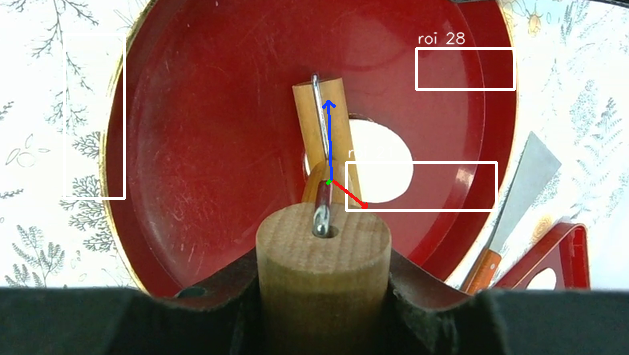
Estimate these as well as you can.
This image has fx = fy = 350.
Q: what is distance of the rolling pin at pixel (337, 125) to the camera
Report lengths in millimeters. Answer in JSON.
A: {"answer_mm": 210}
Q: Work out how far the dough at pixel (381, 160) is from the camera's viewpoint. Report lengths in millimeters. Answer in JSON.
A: {"answer_mm": 247}
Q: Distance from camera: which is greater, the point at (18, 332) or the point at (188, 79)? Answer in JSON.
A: {"answer": "point at (188, 79)"}
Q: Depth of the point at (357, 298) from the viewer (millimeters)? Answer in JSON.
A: {"answer_mm": 78}
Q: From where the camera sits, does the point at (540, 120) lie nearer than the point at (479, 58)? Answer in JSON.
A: {"answer": false}
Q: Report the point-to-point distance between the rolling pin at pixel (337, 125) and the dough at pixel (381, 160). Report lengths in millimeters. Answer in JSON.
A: {"answer_mm": 54}
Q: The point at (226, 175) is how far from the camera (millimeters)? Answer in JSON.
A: {"answer_mm": 216}
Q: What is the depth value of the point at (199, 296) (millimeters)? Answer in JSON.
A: {"answer_mm": 72}
